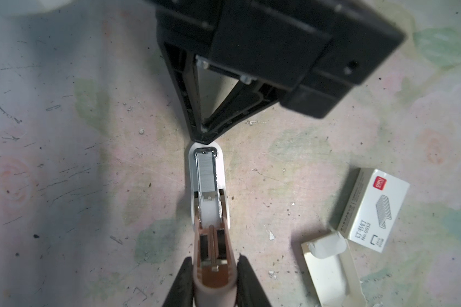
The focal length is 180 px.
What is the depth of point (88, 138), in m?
0.152
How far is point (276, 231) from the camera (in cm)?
15.6
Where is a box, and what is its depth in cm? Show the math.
Position in the image: (379, 190)
Opposite edges: (359, 243), (386, 173)
Apparent span = √((386 - 359)² + (243 - 173)²) = 75 px
Physical span ≈ 5.3 cm
Depth = focal length × physical span / apparent span = 180 × 5.3 / 75 = 12.7 cm
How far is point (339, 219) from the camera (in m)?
0.155
